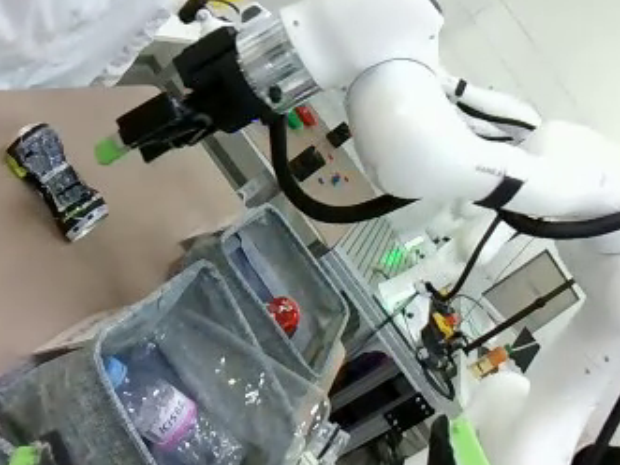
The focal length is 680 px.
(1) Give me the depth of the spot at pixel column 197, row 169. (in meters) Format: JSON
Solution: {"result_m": 1.118}
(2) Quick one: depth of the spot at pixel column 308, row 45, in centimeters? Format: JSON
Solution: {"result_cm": 58.5}
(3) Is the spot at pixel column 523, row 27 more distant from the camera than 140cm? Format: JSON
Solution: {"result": true}
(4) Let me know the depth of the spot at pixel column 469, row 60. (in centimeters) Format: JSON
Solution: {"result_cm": 328.1}
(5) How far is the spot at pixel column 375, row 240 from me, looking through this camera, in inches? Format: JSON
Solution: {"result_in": 98.9}
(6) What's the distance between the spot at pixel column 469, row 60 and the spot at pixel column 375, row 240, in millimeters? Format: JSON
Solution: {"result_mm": 1301}
